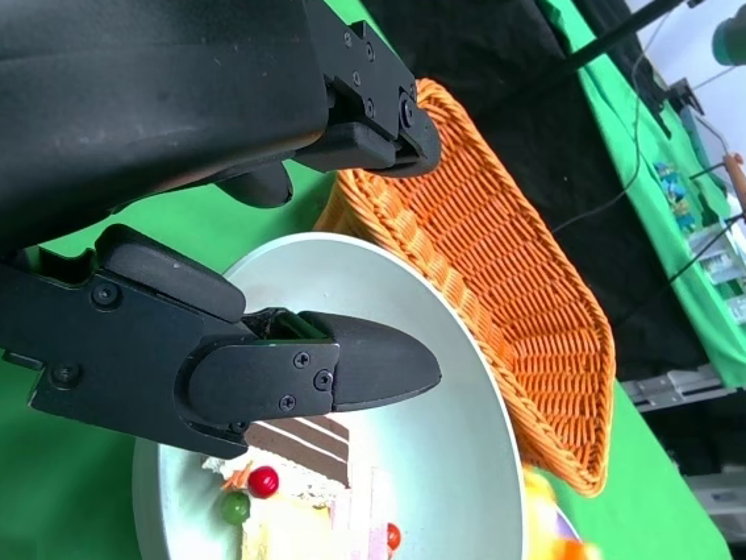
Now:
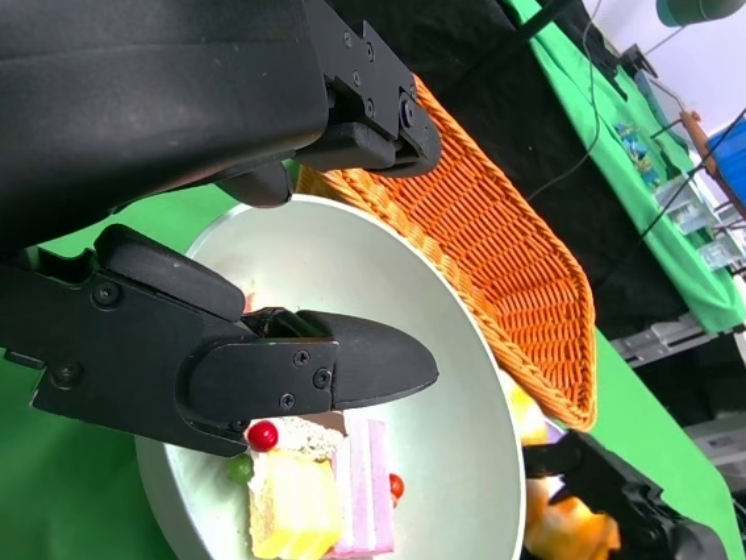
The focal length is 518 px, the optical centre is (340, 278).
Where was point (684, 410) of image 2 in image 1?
[690, 457]
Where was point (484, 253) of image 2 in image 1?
[508, 292]
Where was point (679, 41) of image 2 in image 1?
[731, 79]
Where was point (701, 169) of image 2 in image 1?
[740, 219]
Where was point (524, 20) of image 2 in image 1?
[575, 49]
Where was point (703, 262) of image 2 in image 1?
[730, 315]
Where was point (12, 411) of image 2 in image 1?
[12, 427]
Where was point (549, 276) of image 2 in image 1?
[572, 323]
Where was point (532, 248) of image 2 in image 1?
[558, 293]
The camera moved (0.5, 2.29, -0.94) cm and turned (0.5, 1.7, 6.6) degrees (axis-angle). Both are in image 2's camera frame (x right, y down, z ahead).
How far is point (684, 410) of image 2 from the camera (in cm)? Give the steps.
Match in image 1: (690, 457)
Lens distortion: small
Without the rotation = (690, 457) rotated by (-0.5, -1.7, -6.6) degrees = (687, 419)
Parallax in y = 419 - 410 = 9 px, too small to triangulate
Depth by eye: about 133.0 cm
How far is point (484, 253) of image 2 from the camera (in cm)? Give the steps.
Match in image 1: (508, 292)
Lens distortion: small
Without the rotation = (508, 292) rotated by (-0.5, -1.7, -6.6) degrees = (492, 278)
Parallax in y = 278 - 253 = 25 px
Pixels from centre = 278 - 278 = 0 px
Depth = (focal length * move down - pixels from centre * move ahead) / parallax = (518 * 2.29 - 0 * (-0.94)) / 25 = (1186.22 - 0) / 25 = 1186.22 / 25 = 47.4 cm
